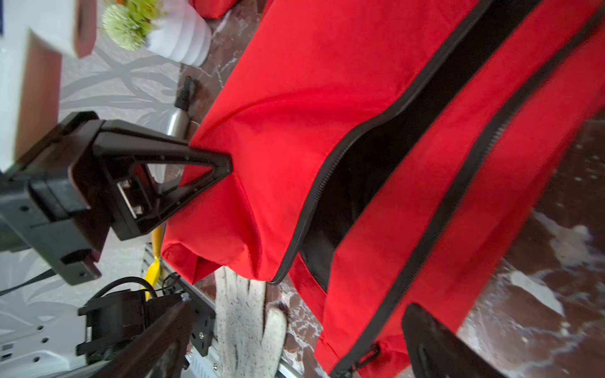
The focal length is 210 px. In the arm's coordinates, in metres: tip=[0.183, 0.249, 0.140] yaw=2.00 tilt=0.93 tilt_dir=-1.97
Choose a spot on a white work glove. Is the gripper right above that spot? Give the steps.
White work glove: at (250, 349)
Spot straight below the gripper: (361, 281)
Error right in the picture ≈ -0.184 m
Error up in the picture ≈ -0.116 m
Picture right, in the arm's axes = (cos(yaw), sin(yaw)) = (cos(2.00), sin(2.00)) = (-0.416, 0.909)
Picture up, in the arm's axes = (-sin(yaw), cos(yaw)) = (-0.909, -0.416)
Move = error right × picture right + error up × picture up = -0.184 × (-0.416, 0.909) + (-0.116) × (-0.909, -0.416) = (0.182, -0.119) m
New position = tip + move = (0.183, 0.249) + (0.182, -0.119) = (0.365, 0.130) m
Length of the move = √(0.182² + (-0.119)²) = 0.217 m
Lined up (within 0.02 m)? 0.217 ≥ 0.02, so no
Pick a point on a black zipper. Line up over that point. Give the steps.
Black zipper: at (494, 129)
Spot straight below the gripper: (361, 281)
Error right in the picture ≈ 0.076 m
Error up in the picture ≈ 0.074 m
Picture right, in the arm's axes = (cos(yaw), sin(yaw)) = (cos(2.00), sin(2.00)) = (-0.416, 0.909)
Picture up, in the arm's axes = (-sin(yaw), cos(yaw)) = (-0.909, -0.416)
Move = error right × picture right + error up × picture up = 0.076 × (-0.416, 0.909) + 0.074 × (-0.909, -0.416) = (-0.099, 0.038) m
New position = tip + move = (0.183, 0.249) + (-0.099, 0.038) = (0.084, 0.287) m
Length of the move = √((-0.099)² + 0.038²) = 0.106 m
Lined up before the move (within 0.02 m)? 0.106 ≥ 0.02, so no
